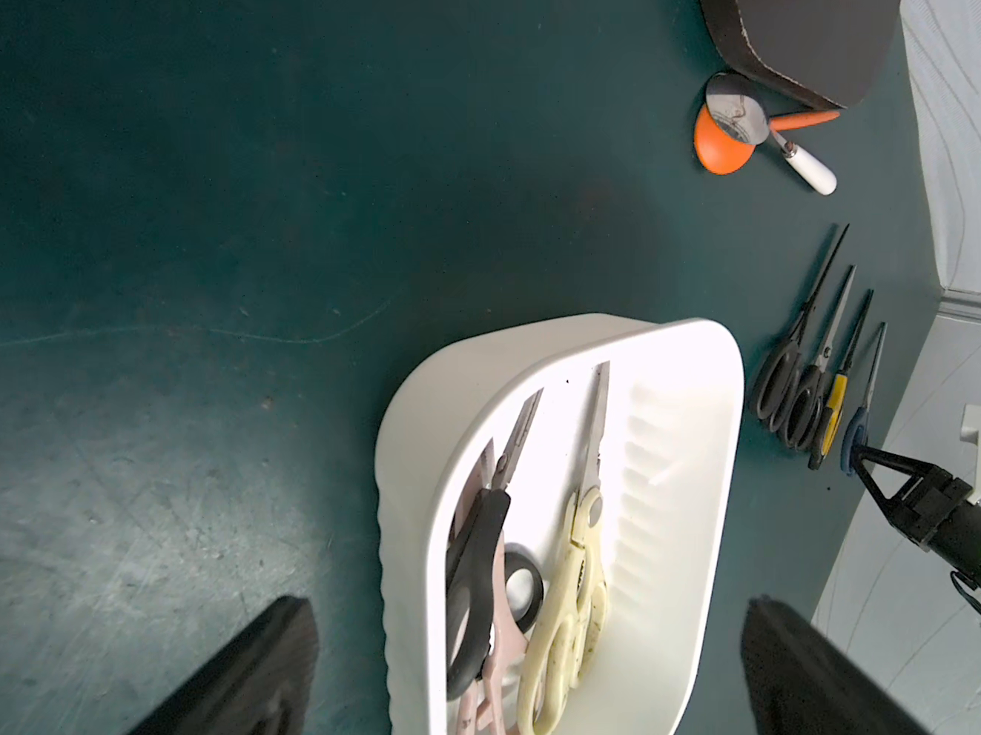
> remaining end effector advance to the overlying yellow scissors located at <575, 604>?
Options: 6.3 cm | 19.5 cm | 11.1 cm
11.1 cm
> left shift needed to align gripper with the overlying yellow scissors located at <575, 604>?
Options: Yes | No
No
